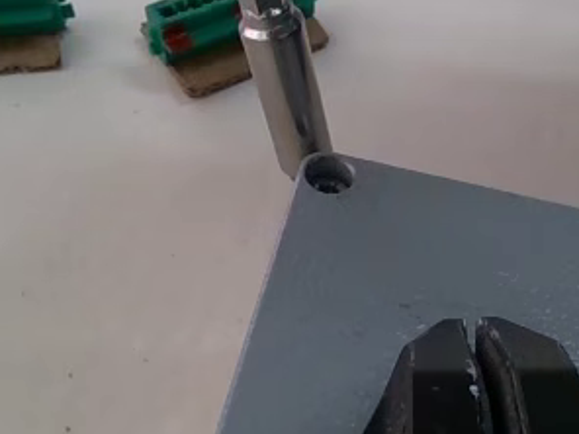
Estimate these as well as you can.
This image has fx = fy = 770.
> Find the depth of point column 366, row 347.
10.1 centimeters.
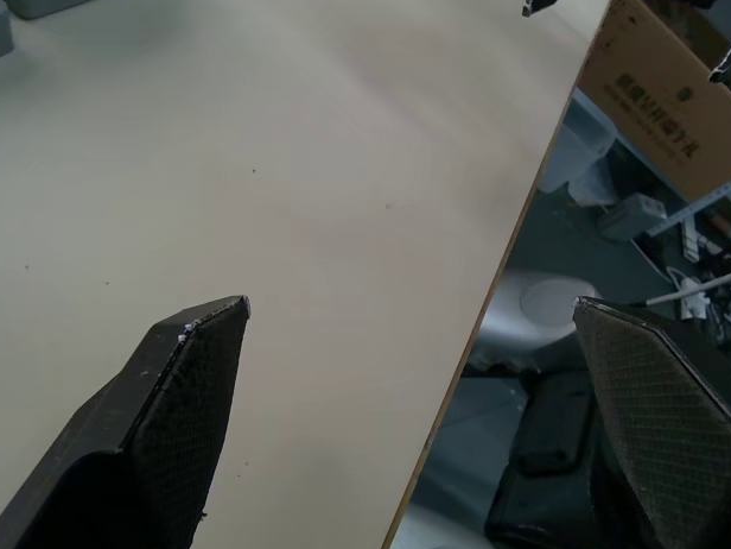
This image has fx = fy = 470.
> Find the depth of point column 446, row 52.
27.5 centimeters.
